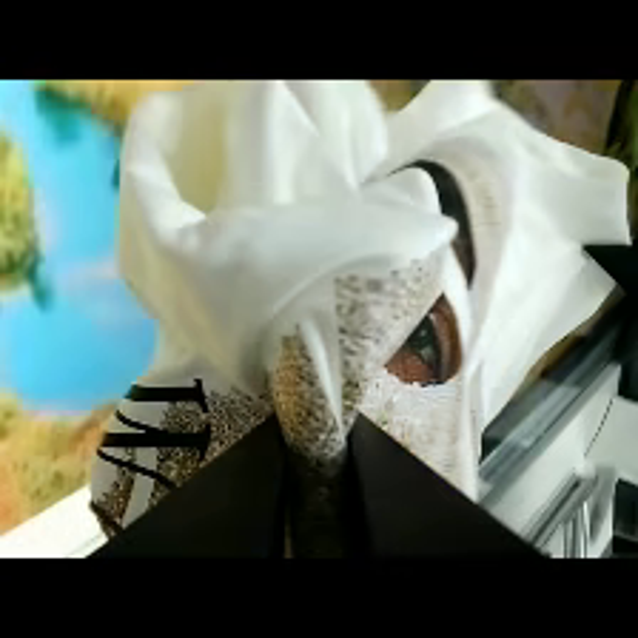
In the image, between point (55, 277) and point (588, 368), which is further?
point (588, 368)

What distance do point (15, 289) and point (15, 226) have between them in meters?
0.022

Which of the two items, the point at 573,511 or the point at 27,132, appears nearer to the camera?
the point at 27,132

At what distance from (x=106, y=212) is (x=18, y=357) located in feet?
0.202

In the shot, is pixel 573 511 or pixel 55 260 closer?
pixel 55 260

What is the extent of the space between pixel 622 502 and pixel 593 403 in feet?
0.727

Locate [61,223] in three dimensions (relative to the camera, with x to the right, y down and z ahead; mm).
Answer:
(-84, -38, 243)

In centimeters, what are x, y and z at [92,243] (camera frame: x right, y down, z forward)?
(-7.6, -3.2, 25.3)

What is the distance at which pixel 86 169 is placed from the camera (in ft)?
0.801

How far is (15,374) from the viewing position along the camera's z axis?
24.2cm

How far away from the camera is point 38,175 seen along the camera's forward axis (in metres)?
0.232

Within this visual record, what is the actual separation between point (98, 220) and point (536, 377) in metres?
0.496

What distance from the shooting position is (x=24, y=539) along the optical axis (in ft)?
0.839

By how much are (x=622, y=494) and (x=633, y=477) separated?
1.81 inches

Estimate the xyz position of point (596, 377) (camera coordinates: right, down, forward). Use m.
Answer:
(0.331, 0.053, 0.757)

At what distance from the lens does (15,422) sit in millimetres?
245

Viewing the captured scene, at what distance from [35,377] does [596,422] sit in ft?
2.282

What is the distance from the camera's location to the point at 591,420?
76.8cm

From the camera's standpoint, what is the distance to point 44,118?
0.229 meters

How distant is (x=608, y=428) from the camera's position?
31.74 inches

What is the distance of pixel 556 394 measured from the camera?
68.1cm
